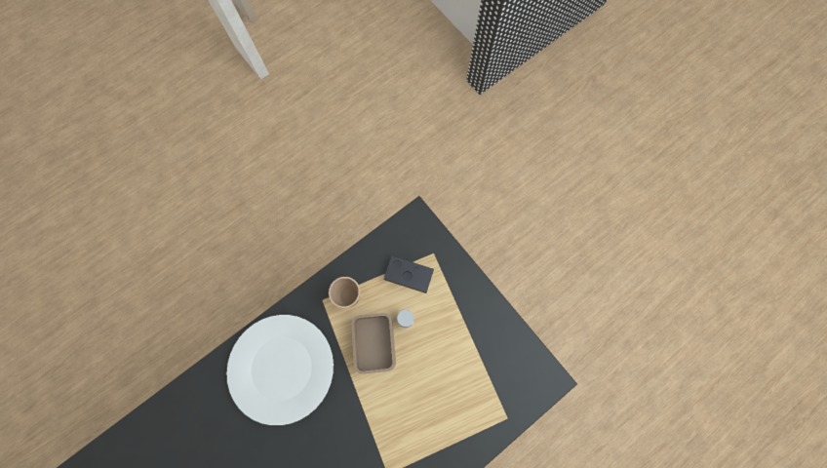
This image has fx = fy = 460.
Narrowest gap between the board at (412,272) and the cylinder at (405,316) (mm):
54
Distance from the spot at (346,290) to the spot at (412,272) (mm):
159
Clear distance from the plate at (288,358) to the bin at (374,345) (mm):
49
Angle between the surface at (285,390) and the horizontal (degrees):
0
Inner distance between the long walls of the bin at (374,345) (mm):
78
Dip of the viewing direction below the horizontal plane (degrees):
75
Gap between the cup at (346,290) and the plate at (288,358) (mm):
74
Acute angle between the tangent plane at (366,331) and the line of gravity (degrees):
90
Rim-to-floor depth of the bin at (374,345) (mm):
38
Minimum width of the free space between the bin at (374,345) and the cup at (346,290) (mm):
24
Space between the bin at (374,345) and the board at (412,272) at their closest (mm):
75
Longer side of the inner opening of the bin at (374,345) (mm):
114
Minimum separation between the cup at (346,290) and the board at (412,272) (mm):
63
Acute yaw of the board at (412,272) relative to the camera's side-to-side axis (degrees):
18
